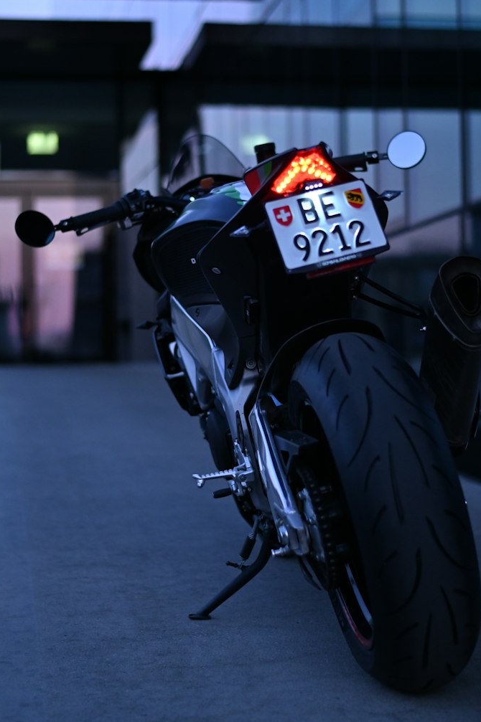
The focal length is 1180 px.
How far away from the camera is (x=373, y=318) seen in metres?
12.6

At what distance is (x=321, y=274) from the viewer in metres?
2.92

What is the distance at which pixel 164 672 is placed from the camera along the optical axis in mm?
3120

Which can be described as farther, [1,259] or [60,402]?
[1,259]

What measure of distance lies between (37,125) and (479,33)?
13769mm

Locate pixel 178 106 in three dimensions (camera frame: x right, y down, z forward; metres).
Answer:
(-1.19, -4.86, 22.23)

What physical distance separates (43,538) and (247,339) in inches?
78.8

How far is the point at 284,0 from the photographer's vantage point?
15639 millimetres

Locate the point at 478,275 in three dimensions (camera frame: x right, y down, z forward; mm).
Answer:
(622, -223, 3057)

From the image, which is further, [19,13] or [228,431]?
[19,13]

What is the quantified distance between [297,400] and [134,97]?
807 inches

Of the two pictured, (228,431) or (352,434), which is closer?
(352,434)

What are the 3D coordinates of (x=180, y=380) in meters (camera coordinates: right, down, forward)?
(-0.22, 0.07, 4.33)

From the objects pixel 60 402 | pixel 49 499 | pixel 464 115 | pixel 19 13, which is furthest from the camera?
pixel 19 13

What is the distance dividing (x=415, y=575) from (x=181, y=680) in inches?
29.5

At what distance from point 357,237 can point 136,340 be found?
19870 mm

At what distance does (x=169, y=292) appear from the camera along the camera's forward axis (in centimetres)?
427

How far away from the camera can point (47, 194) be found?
2225 centimetres

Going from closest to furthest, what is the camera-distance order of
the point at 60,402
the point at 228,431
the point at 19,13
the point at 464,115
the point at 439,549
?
the point at 439,549 → the point at 228,431 → the point at 464,115 → the point at 60,402 → the point at 19,13

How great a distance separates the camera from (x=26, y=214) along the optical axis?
12.4 ft

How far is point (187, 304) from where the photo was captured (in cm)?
402

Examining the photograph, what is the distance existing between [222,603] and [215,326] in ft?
2.85

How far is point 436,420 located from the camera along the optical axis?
2.84 m
